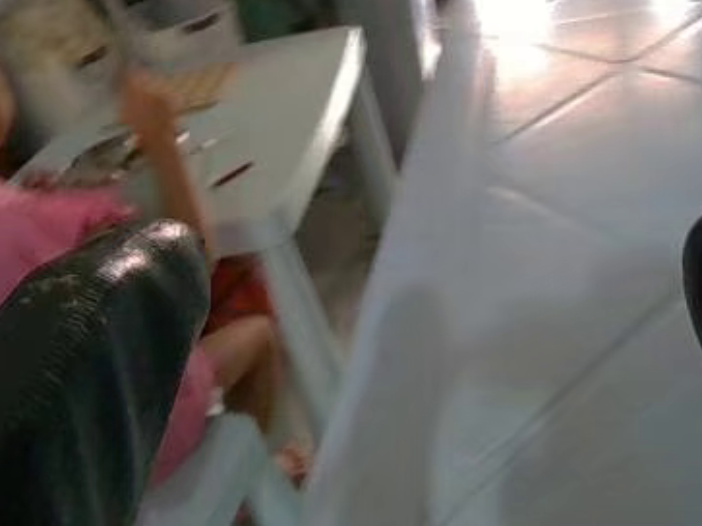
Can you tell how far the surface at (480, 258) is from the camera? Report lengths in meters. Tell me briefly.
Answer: The surface at (480, 258) lies at roughly 0.240 meters from the camera.
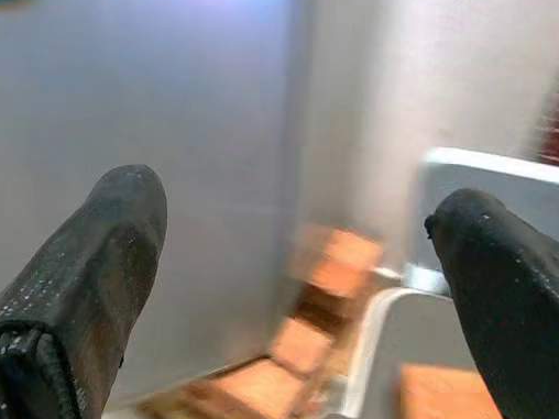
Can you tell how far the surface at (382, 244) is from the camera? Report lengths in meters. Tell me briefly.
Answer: The surface at (382, 244) lies at roughly 1.077 meters from the camera.
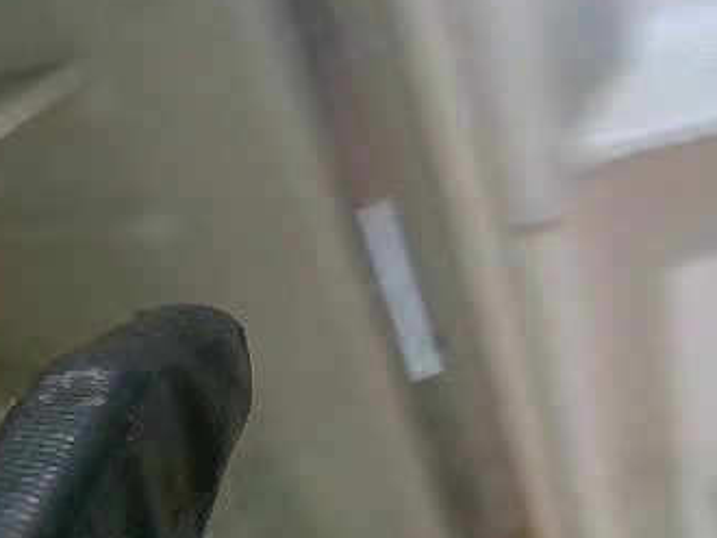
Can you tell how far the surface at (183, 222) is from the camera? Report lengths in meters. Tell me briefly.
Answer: The surface at (183, 222) lies at roughly 0.398 meters from the camera.
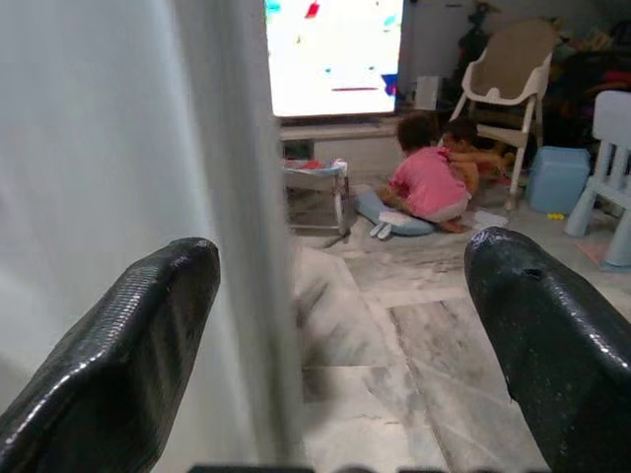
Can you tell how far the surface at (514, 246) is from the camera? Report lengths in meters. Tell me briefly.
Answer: The surface at (514, 246) lies at roughly 0.091 meters from the camera.
